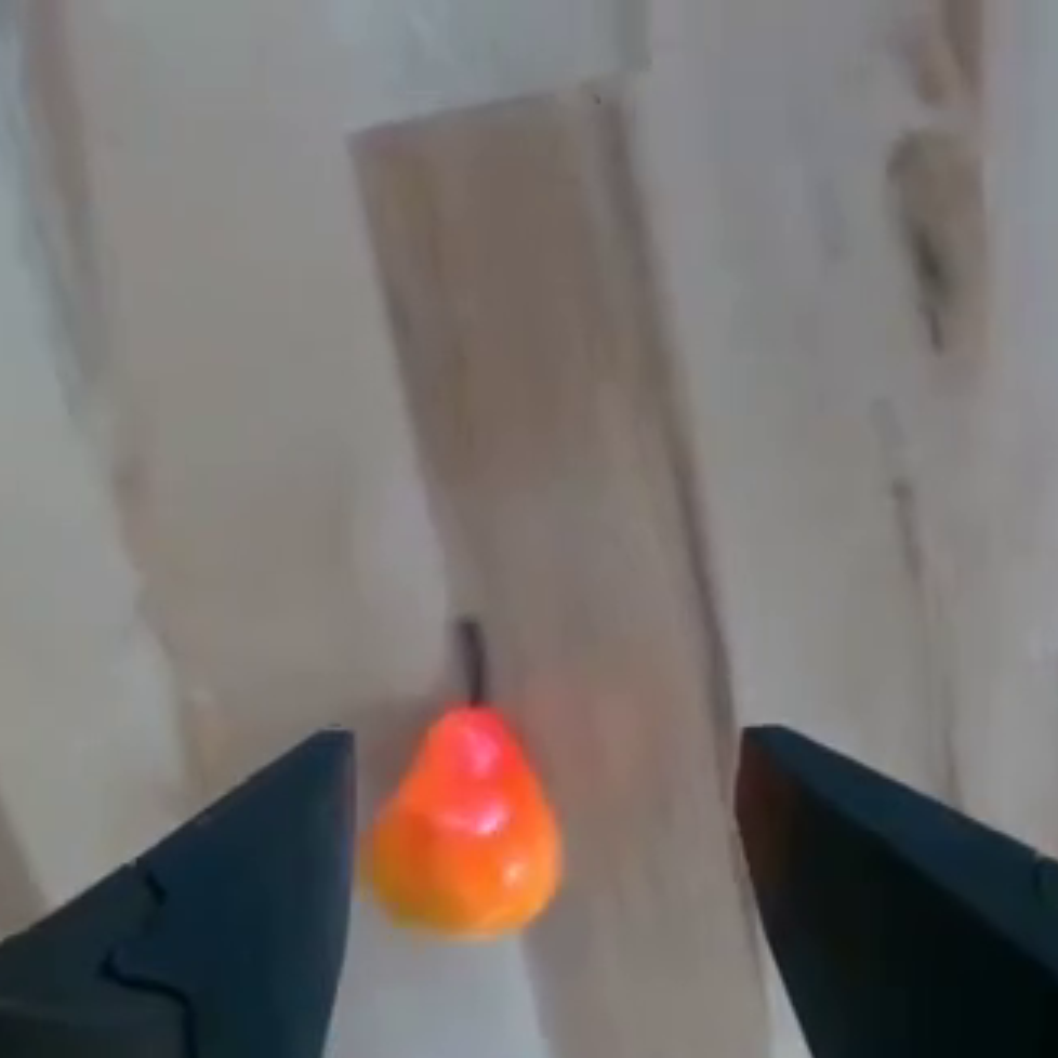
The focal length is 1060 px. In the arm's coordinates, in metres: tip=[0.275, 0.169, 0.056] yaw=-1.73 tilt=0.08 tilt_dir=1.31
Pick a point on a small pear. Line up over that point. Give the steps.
Small pear: pixel (462, 832)
Where the gripper would land: (567, 561)
Error right in the image ≈ -0.015 m
Error up in the image ≈ -0.035 m
Image right, in the arm's axes = (cos(yaw), sin(yaw)) = (cos(-1.73), sin(-1.73)) = (-0.159, -0.987)
Image up, in the arm's axes = (-sin(yaw), cos(yaw)) = (0.987, -0.159)
Move = error right * image right + error up * image up = -0.015 * (-0.159, -0.987) + (-0.035) * (0.987, -0.159) = (-0.032, 0.020) m
Target = tip + move = (0.275, 0.169) + (-0.032, 0.020) = (0.243, 0.189) m
Length of the move = sqrt((-0.032)^2 + 0.020^2) = 0.038 m
Lined up already (within 0.02 m)? 0.038 >= 0.02, so no
